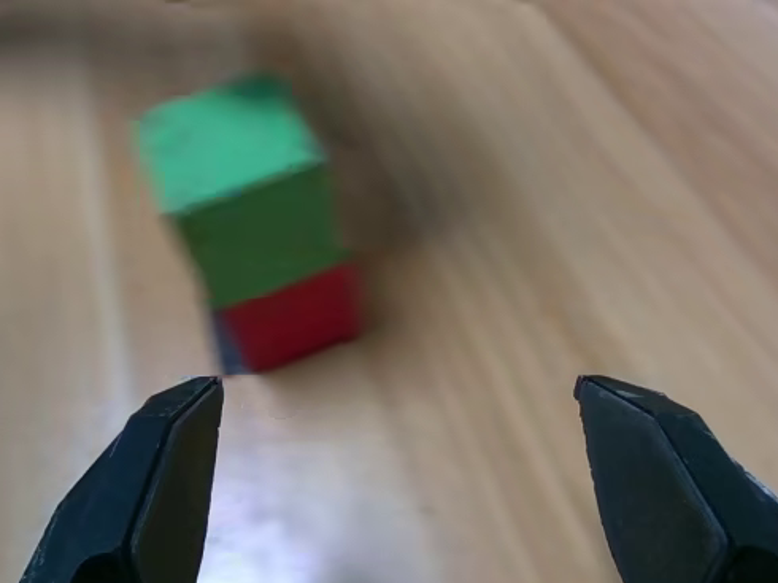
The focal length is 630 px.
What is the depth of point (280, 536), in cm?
18.1
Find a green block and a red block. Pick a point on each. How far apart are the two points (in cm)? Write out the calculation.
Green block: pixel (232, 156), depth ≈ 15.0 cm
Red block: pixel (285, 326), depth ≈ 19.3 cm
Gap in the image plane ≈ 3.9 cm
Depth gap = 19.3 - 15.0 = 4.3 cm
Distance = sqrt(gap in the image plane^2 + depth gap^2) = sqrt(3.9^2 + 4.3^2) = 5.8 cm
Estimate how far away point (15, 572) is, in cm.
18.4
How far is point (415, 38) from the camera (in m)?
0.293
